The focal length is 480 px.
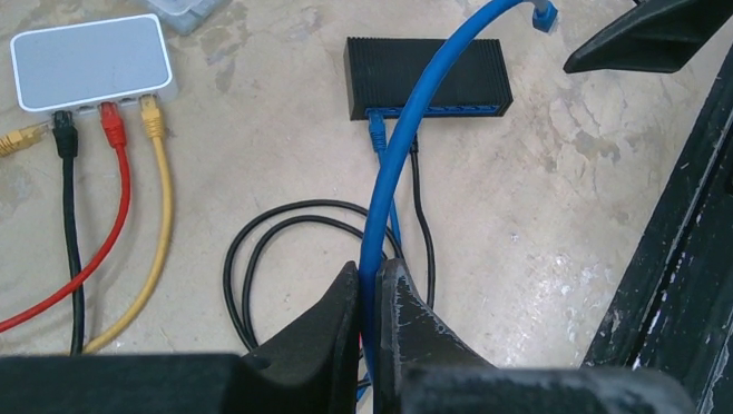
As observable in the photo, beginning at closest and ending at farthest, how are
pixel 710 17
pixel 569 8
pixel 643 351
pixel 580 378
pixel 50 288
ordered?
pixel 580 378, pixel 710 17, pixel 50 288, pixel 643 351, pixel 569 8

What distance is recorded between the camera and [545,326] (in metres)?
0.37

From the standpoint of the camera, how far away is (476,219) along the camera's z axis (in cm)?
39.5

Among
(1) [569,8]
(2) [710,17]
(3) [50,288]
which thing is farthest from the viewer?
(1) [569,8]

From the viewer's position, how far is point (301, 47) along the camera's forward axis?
1.391 ft

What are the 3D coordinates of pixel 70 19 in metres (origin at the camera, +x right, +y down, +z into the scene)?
(-0.243, -0.155, 0.405)

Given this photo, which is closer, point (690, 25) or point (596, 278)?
point (690, 25)

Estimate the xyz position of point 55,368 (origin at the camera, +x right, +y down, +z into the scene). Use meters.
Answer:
(-0.021, 0.011, 0.035)

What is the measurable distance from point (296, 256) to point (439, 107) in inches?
6.67

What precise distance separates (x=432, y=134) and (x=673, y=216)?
0.24m

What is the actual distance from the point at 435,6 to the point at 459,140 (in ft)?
0.48

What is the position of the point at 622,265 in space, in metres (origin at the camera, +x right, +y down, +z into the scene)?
(0.221, 0.051, 0.398)

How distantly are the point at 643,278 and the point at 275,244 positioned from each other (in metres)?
0.31

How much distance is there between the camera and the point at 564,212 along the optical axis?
0.41m

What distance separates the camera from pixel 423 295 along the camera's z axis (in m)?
0.37

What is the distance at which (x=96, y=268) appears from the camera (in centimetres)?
34.8

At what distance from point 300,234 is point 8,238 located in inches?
7.76

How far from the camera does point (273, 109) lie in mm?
402

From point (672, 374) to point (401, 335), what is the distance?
15.23 inches

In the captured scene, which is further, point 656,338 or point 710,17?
point 656,338

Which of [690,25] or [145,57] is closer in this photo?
[690,25]

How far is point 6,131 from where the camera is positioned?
14.56 inches

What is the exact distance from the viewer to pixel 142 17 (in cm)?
38.8
